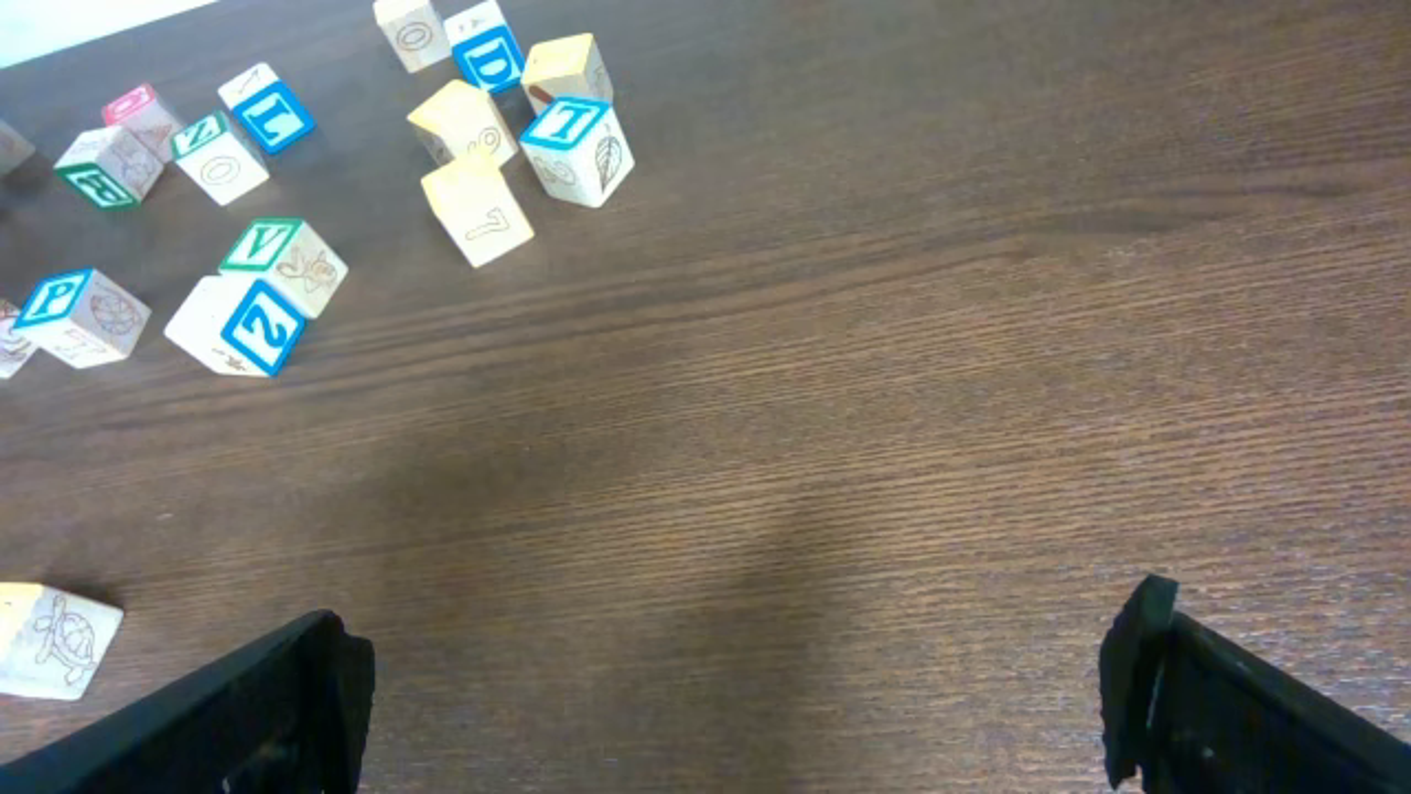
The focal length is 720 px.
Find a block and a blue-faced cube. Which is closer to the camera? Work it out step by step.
Block: pixel (576, 144), depth ≈ 28.2 cm
Blue-faced cube: pixel (256, 95), depth ≈ 37.8 cm
Comparison: 28.2 < 37.8
Closer: block
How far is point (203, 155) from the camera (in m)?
0.363
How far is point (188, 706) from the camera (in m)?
0.064
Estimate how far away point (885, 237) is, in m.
0.258
